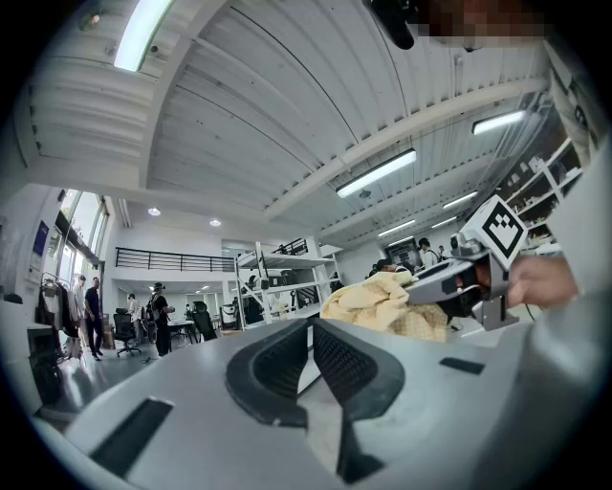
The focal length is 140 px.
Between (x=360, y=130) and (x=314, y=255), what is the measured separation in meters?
2.76

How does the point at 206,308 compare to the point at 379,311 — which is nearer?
the point at 379,311

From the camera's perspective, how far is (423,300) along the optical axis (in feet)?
0.49

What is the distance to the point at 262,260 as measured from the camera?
1.64 meters

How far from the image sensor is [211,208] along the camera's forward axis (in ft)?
5.95

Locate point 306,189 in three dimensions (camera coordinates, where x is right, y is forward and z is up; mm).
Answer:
(-21, 2057, 842)

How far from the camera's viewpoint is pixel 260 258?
162.9cm

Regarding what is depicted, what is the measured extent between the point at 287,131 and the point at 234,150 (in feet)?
2.05

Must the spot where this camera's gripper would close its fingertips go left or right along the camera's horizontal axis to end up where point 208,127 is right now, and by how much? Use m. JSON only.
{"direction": "left", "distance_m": 0.976}

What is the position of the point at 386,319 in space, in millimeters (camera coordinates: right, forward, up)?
(95, 151, -89)

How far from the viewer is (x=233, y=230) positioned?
25.580 feet

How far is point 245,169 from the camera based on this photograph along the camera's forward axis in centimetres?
165.8

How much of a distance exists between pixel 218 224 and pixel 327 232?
561.8cm

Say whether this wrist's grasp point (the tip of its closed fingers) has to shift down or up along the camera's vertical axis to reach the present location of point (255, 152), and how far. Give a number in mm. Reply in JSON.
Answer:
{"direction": "up", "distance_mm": 1144}

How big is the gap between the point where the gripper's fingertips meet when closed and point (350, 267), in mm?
5930

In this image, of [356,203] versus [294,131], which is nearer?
[294,131]

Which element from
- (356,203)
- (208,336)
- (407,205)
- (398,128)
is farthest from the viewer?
(407,205)

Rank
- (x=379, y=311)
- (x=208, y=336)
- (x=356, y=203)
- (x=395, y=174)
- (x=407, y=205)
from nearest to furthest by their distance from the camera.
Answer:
(x=379, y=311) → (x=208, y=336) → (x=395, y=174) → (x=356, y=203) → (x=407, y=205)

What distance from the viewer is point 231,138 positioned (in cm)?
120.7

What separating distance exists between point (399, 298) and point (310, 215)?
3.18 metres

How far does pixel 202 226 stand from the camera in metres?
6.59

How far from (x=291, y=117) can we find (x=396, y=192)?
112.10 inches

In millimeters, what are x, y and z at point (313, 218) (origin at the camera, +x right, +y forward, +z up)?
(126, 3421, 650)

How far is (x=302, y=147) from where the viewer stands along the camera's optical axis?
5.095ft

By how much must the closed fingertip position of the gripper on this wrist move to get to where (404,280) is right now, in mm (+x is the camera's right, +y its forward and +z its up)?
(125, 65, 5)

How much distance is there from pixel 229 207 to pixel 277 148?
3.852ft
